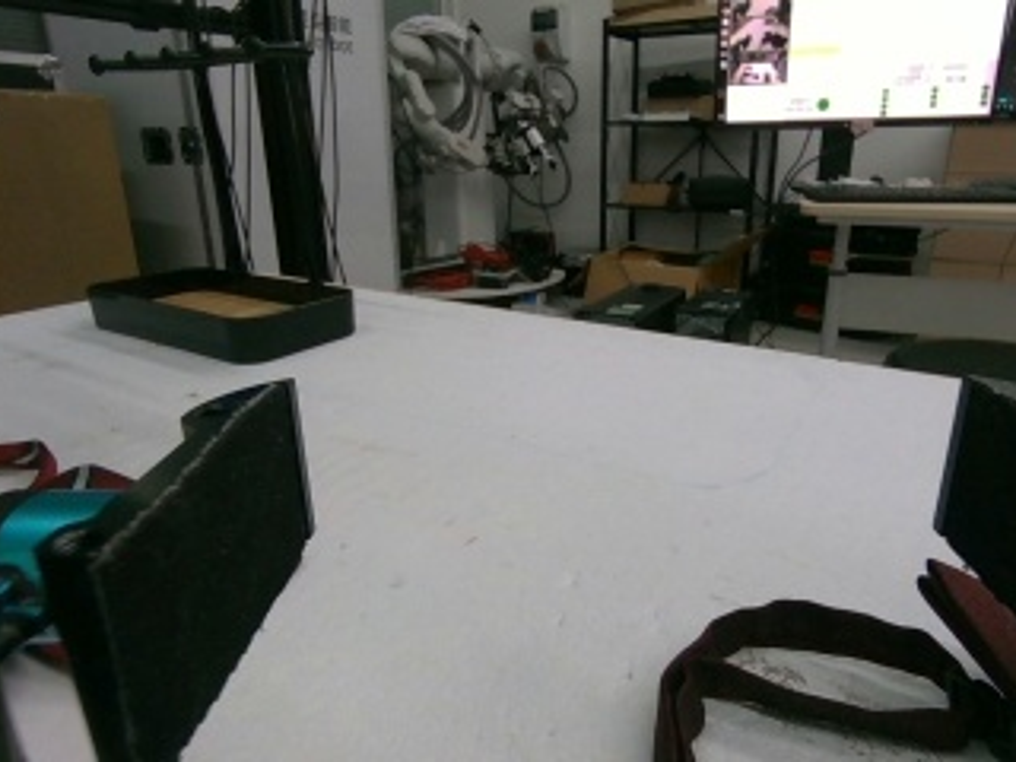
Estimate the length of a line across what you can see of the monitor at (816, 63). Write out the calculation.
Physical size ≈ 58.2 cm
Opposite edges: (719, 63), (995, 63)
Size in the image = 995 - 719 = 276 px
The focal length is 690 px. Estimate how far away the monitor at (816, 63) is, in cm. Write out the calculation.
Depth = focal length × physical size / size in the image = 690 × 58.2 / 276 = 145.5 cm
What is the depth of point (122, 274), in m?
1.868
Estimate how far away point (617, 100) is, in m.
3.317
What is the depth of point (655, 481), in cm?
28.2
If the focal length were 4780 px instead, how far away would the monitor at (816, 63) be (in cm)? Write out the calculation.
Depth = focal length × physical size / size in the image = 4780 × 58.2 / 276 = 1008.0 cm
